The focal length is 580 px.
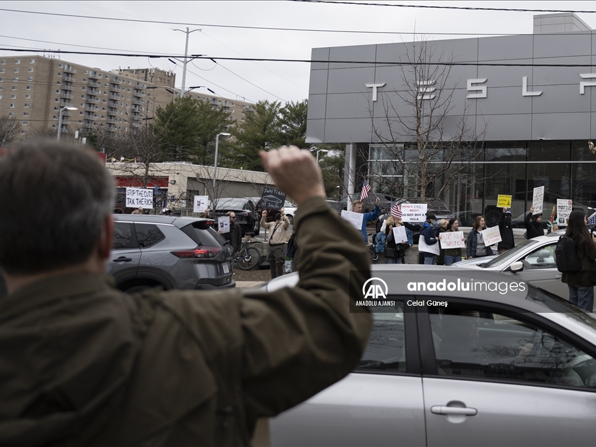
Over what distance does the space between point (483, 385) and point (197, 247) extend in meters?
7.02

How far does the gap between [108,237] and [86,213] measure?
0.10m

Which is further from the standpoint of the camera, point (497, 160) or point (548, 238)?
point (497, 160)

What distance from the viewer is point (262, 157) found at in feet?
4.95

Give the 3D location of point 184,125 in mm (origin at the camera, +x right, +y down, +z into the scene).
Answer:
(-11856, -10156, 60145)

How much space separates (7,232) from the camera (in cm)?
115

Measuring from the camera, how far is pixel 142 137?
92.4 ft

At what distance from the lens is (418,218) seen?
1461 centimetres

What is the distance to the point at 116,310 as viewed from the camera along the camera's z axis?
3.76 feet

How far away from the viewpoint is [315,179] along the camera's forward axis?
4.84 feet

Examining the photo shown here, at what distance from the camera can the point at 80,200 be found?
1180 mm

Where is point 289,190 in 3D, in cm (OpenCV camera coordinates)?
(-2, -9, 148)

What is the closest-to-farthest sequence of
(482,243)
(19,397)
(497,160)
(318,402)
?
1. (19,397)
2. (318,402)
3. (482,243)
4. (497,160)

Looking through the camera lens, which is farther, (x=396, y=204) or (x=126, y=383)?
(x=396, y=204)

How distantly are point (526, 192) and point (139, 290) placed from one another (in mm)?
21419

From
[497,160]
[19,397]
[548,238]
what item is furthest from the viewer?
[497,160]

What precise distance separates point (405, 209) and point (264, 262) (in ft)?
17.1

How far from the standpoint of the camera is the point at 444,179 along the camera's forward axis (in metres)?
26.4

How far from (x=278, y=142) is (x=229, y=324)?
55356mm

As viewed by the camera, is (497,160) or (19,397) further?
(497,160)

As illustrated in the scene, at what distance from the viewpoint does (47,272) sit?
3.86ft

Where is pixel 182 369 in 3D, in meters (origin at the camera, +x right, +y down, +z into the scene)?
(-0.23, 0.30, 1.17)

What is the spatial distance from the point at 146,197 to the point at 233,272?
383cm
